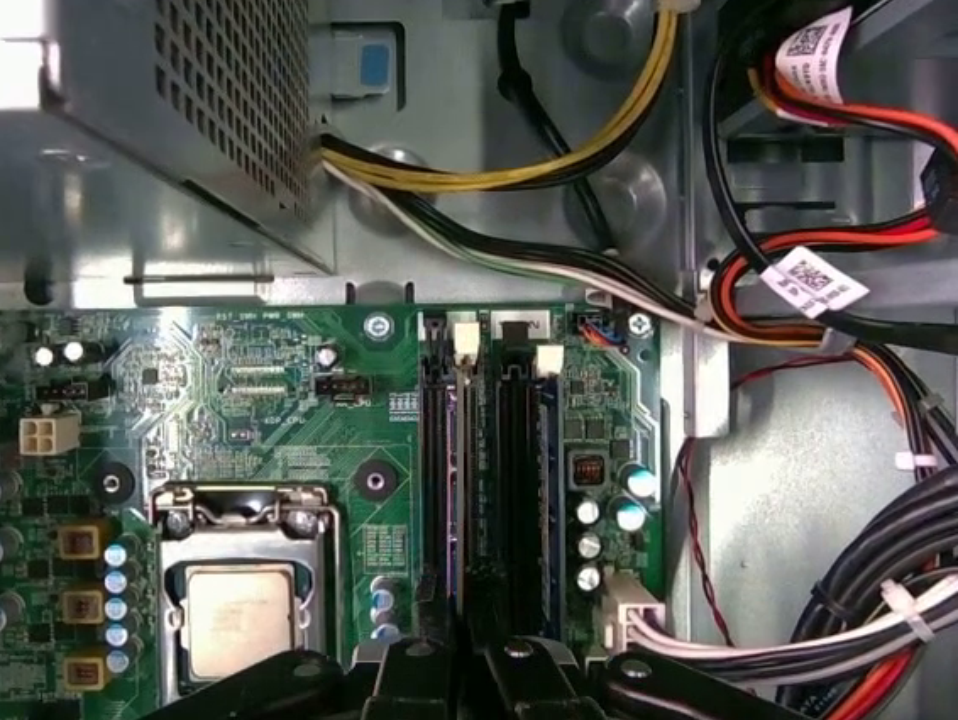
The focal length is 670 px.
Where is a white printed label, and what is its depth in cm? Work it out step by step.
Location: (806, 280)
Edge pixels: (777, 262), (844, 306)
Span in the image = sqrt((844 - 777)**2 + (306 - 262)**2) = 80 px
Physical span ~ 1.3 cm
Depth = focal length * physical span / span in the image = 670 * 1.3 / 80 = 10.9 cm
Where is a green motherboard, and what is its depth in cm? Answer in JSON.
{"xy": [102, 478], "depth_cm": 18.9}
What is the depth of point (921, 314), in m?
0.109
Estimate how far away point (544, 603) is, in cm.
17.3
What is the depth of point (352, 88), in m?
0.198
